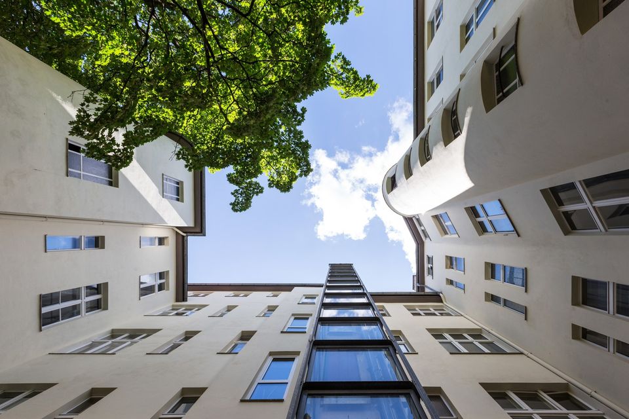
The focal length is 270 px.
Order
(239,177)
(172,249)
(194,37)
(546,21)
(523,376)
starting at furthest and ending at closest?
(172,249)
(239,177)
(194,37)
(523,376)
(546,21)

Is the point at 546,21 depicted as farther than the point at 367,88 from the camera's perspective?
No

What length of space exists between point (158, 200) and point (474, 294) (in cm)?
1885

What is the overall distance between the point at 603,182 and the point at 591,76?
12.3 ft

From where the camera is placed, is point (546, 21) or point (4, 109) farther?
point (4, 109)

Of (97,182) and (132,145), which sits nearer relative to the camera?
(132,145)

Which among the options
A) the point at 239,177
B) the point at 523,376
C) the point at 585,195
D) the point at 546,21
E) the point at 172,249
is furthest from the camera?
the point at 172,249

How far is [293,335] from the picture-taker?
1197 cm

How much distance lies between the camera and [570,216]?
27.4 feet

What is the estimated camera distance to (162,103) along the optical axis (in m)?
10.1

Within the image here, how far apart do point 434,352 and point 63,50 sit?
1715 centimetres

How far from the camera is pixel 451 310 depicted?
687 inches

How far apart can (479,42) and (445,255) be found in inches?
502

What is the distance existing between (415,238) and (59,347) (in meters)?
24.2

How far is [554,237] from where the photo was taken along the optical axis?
8.92m

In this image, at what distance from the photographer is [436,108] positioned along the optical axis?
18.4 metres

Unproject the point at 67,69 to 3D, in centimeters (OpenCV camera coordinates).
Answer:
(-1144, -652, 1231)

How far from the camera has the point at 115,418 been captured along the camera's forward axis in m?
7.33

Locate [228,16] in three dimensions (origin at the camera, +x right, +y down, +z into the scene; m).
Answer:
(-3.51, -7.94, 10.89)

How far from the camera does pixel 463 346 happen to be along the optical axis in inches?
480

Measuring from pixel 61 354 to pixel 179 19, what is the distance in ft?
45.1

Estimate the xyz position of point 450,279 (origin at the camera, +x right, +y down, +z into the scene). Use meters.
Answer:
(9.35, 4.80, 18.27)

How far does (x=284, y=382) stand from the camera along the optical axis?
8914 millimetres
